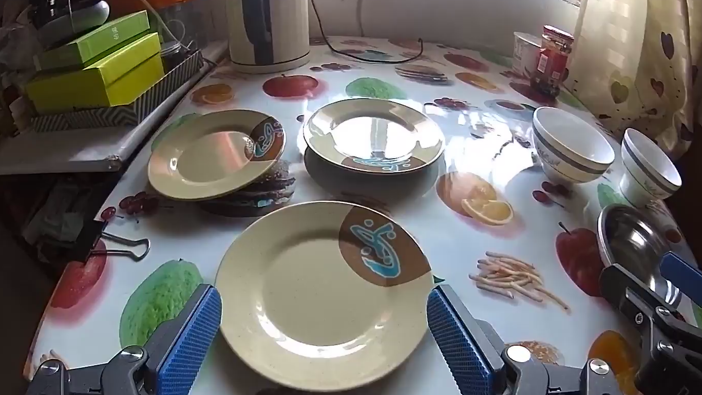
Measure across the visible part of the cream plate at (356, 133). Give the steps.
Real size ~ 14.8 cm
Edges: (304, 128), (444, 142)
Apparent size = sqrt((444 - 304)**2 + (142 - 128)**2) = 141 px
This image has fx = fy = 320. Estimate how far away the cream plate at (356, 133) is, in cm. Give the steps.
Distance = focal length * real size / apparent size = 320 * 14.8 / 141 = 33.6 cm
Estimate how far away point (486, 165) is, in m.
0.311
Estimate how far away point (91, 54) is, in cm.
33.7
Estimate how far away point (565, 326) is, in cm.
17.8
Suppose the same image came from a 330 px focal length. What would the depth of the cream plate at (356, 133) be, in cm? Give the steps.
Distance = focal length * real size / apparent size = 330 * 14.8 / 141 = 34.6 cm
